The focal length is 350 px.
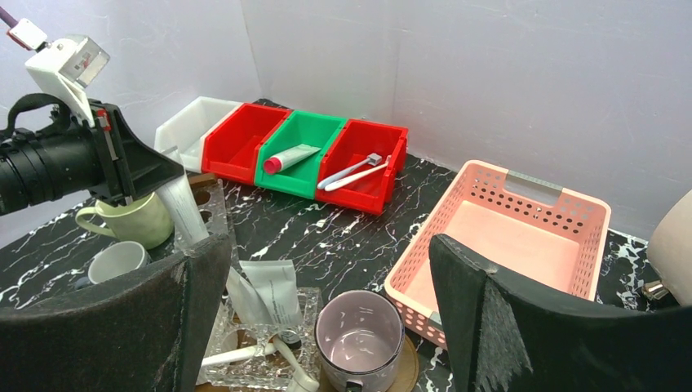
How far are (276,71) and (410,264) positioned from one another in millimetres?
617

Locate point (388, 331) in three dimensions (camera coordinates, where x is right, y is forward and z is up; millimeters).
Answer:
(45, 385, -143)

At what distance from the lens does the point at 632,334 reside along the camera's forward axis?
46 mm

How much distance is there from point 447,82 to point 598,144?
25.3 cm

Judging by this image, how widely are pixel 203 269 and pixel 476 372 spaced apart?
9.1 cm

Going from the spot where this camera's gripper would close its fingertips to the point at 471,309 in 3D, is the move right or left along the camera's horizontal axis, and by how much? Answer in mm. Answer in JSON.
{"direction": "right", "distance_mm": 44}

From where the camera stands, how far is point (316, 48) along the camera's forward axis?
750 millimetres

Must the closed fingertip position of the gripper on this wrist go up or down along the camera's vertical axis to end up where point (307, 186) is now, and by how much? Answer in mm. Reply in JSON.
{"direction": "up", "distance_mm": 40}

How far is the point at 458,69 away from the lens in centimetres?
59.3

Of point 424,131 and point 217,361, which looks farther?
point 424,131

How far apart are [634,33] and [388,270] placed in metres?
0.439

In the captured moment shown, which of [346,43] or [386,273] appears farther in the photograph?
[346,43]

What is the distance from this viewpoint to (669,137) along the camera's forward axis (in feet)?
1.542

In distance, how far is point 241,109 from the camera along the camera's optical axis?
2.447 feet

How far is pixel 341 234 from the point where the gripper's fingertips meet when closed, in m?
0.438

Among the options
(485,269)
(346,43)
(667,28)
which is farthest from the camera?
(346,43)

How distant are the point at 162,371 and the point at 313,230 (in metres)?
0.503

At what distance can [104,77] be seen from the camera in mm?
637

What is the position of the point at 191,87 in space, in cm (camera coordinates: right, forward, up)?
(-34.5, 78.1, 24.8)

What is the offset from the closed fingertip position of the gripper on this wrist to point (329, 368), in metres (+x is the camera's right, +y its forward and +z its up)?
(-0.008, 0.180, -0.140)

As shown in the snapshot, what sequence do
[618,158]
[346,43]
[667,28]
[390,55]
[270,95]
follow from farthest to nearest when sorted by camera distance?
[270,95]
[346,43]
[390,55]
[618,158]
[667,28]

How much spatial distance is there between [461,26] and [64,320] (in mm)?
616

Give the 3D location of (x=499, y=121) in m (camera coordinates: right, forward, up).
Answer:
(0.259, 0.599, 0.133)

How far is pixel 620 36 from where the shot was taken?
0.442m

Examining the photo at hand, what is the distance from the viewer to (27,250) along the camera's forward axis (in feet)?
1.960

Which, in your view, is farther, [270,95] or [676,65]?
[270,95]

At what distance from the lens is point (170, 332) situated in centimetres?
9.8
